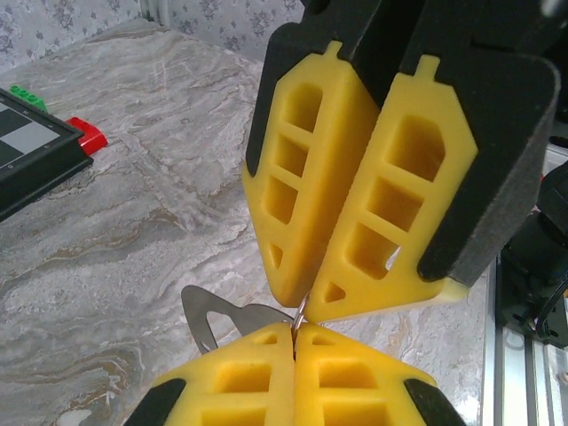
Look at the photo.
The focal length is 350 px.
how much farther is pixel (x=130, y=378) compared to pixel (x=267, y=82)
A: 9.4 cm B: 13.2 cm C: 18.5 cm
C: 18.5 cm
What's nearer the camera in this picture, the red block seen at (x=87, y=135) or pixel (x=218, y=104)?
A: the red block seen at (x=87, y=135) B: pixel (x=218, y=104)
A: the red block seen at (x=87, y=135)
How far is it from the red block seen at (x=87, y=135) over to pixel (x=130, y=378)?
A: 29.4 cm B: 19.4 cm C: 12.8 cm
A: 29.4 cm
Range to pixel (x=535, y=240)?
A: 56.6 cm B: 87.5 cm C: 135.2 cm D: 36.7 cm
D: 36.7 cm
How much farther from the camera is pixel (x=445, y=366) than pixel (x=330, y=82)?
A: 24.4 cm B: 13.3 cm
A: 24.4 cm
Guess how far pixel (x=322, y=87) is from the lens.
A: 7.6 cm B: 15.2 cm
A: 7.6 cm
